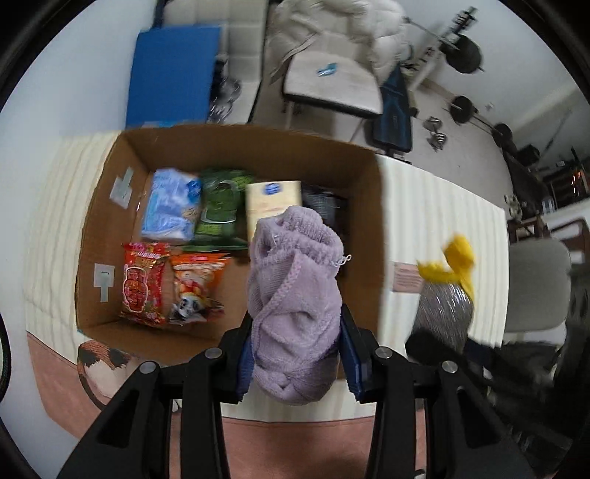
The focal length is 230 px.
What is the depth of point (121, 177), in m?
0.21
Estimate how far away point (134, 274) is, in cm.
25.0
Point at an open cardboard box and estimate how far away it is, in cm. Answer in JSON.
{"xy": [110, 206], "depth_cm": 20.1}
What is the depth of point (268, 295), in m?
0.09
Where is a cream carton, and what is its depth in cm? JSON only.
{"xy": [271, 206], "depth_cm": 27.5}
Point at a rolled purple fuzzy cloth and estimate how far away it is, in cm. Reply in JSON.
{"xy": [295, 294], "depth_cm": 9.1}
